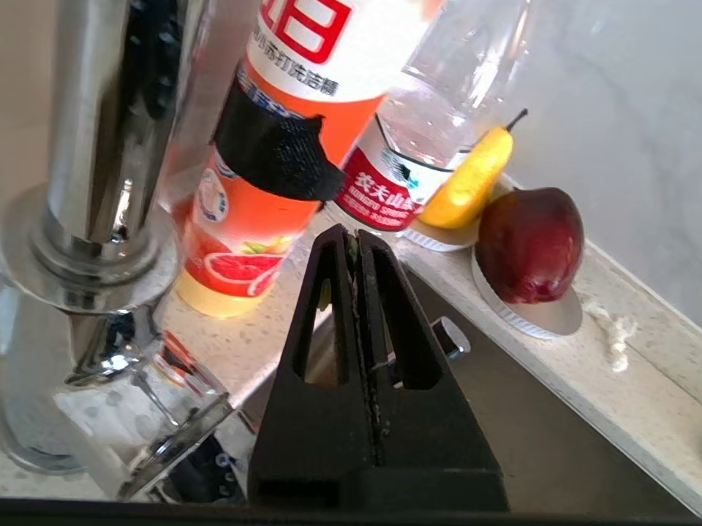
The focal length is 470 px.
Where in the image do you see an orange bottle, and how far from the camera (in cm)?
[268, 167], 17.2 cm

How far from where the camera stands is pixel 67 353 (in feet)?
0.36

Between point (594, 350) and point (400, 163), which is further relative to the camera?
point (594, 350)

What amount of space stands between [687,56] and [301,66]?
1.019 ft

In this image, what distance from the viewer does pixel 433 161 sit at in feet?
0.75

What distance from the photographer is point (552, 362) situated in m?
0.36

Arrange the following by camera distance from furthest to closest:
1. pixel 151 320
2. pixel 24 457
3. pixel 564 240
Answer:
pixel 564 240, pixel 24 457, pixel 151 320

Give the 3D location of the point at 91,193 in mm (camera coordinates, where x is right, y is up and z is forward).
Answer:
(-53, 14, 91)

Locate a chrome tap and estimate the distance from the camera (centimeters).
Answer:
[93, 167], 8.7 centimeters

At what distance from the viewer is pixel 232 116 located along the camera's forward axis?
169mm

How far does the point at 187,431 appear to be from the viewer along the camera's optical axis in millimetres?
125

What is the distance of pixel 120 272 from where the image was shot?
0.11 meters

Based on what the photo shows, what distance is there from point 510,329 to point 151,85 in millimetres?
332

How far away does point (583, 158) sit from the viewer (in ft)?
1.28

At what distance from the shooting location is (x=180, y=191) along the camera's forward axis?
0.23 metres

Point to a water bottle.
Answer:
(422, 145)

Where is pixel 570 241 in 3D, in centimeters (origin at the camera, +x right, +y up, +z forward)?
(15.2, 1.5, 34.5)

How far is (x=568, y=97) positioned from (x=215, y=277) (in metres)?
0.31

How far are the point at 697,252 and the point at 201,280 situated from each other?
14.76 inches

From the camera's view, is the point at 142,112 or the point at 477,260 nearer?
the point at 142,112
